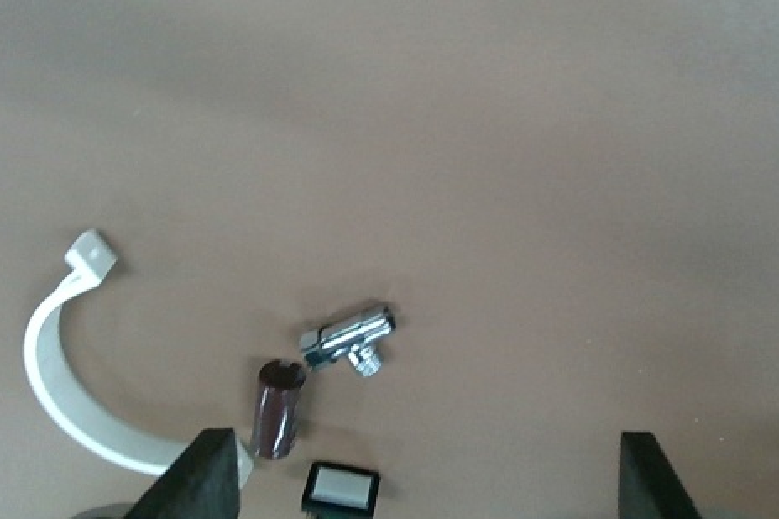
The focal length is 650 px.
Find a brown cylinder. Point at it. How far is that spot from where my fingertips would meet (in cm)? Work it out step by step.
Where the fingertips would meet: at (427, 468), depth ≈ 16.4 cm
Brown cylinder: at (282, 378), depth ≈ 41.2 cm
Ahead = object depth − fingertip depth = 41.2 − 16.4 = 24.8 cm
Right of the fingertips ≈ -10.8 cm
Down from the fingertips ≈ 3.7 cm
Total distance = √(ahead² + right² + down²) = √(24.8² + (-10.8)² + 3.7²) = 27.3 cm
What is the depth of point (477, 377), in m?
0.430
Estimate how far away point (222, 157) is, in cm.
36.7
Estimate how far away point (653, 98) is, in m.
0.347
